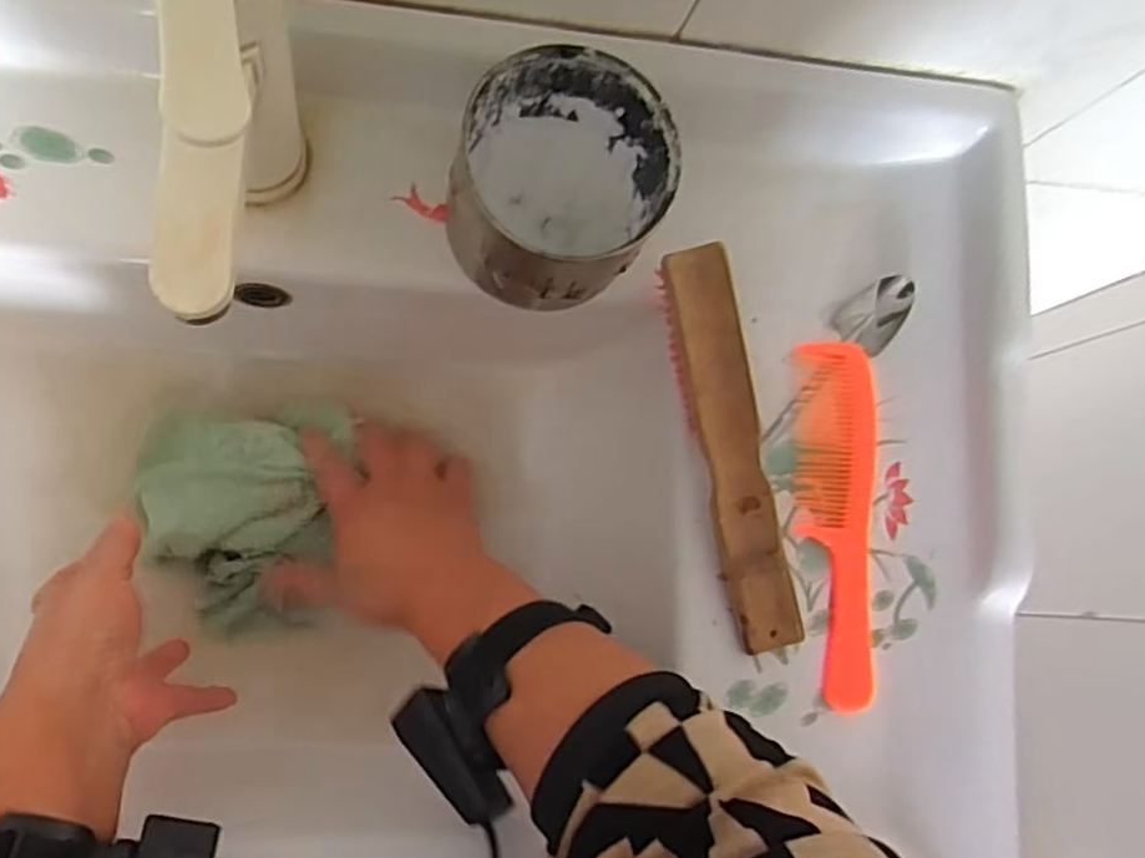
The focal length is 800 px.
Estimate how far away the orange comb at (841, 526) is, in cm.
43.4
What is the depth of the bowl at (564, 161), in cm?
39.8
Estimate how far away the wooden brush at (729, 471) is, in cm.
41.6
